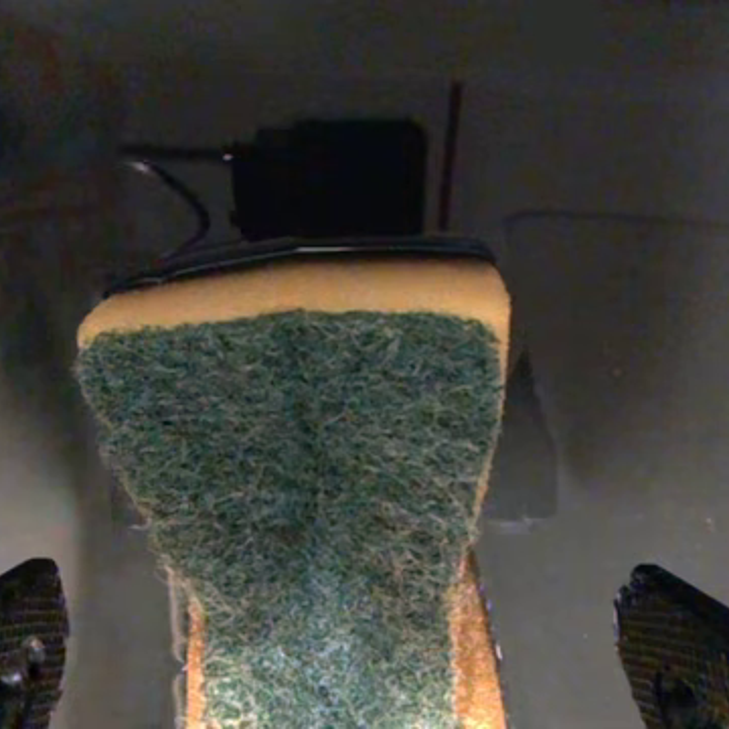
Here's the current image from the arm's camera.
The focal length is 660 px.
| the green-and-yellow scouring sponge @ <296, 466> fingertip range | 2.9 centimeters |
